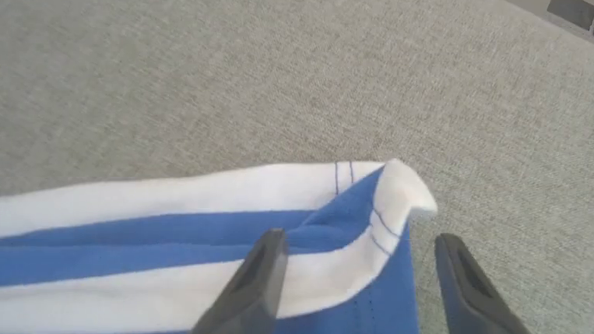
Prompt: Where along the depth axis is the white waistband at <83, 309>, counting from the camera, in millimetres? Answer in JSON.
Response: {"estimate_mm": 120}

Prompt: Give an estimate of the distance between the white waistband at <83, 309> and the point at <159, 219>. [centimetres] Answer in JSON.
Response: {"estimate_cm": 3.4}

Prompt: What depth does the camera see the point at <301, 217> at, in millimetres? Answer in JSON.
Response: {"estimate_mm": 134}

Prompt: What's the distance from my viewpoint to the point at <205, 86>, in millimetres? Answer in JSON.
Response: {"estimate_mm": 159}

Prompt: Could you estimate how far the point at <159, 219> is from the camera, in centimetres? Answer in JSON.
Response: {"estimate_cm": 13.5}

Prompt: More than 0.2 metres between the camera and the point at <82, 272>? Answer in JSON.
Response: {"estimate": false}

